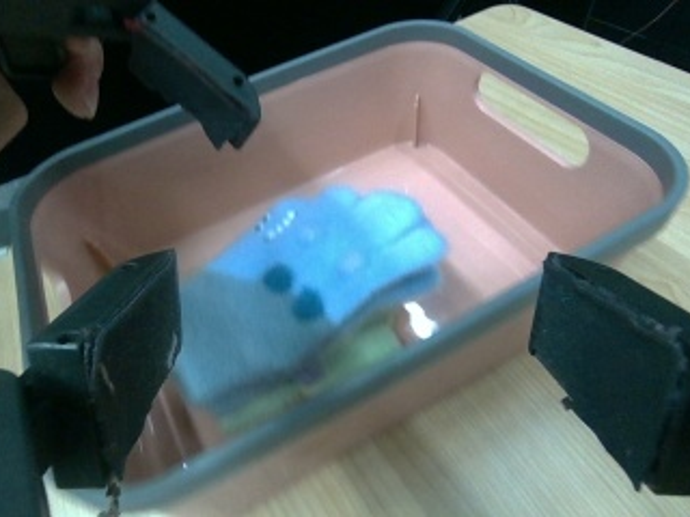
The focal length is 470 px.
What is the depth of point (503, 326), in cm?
18.6
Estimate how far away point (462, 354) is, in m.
0.187
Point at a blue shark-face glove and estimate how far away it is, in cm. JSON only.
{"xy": [337, 257], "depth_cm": 20.1}
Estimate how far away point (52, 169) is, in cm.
24.8
